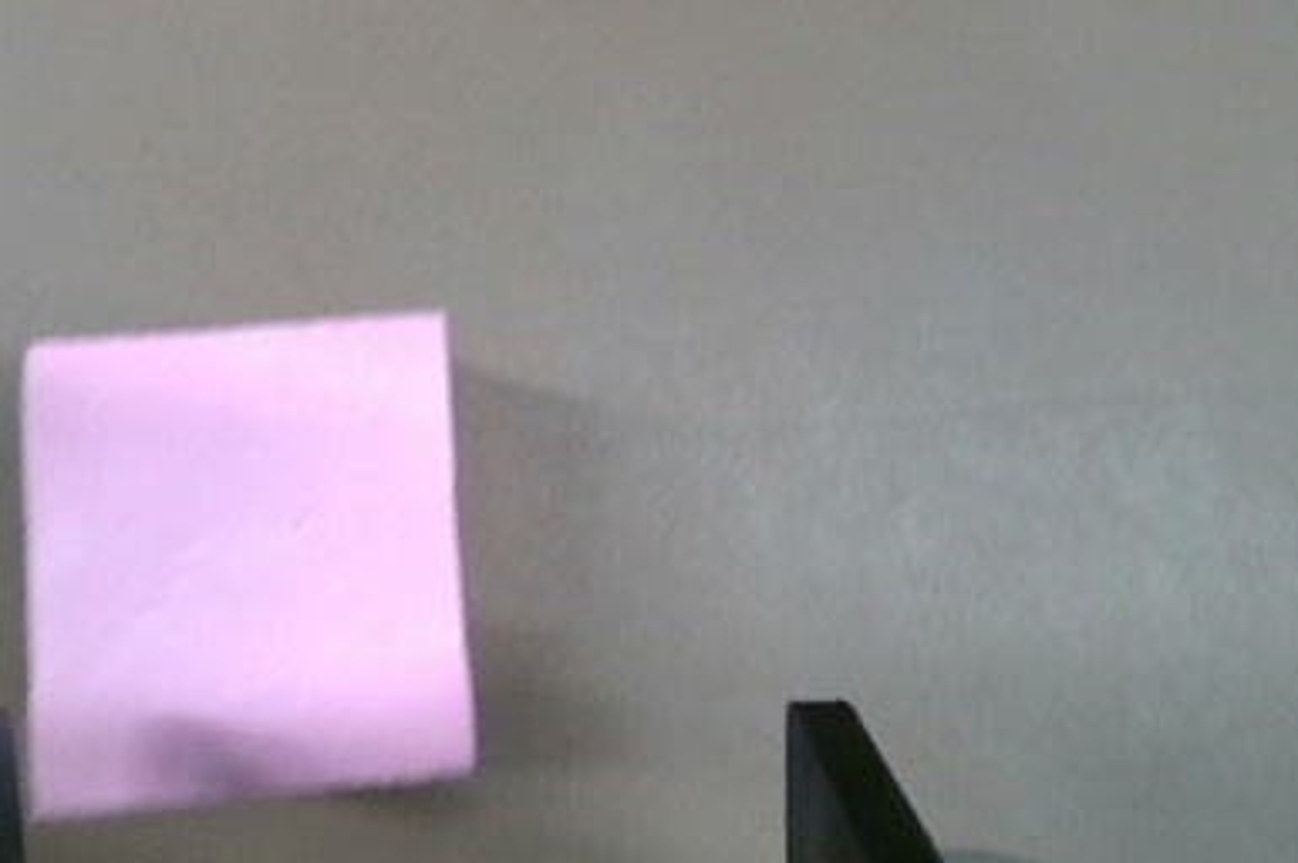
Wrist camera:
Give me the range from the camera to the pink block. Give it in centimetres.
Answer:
18.3 centimeters
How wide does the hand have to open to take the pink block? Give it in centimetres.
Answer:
5.9 centimeters
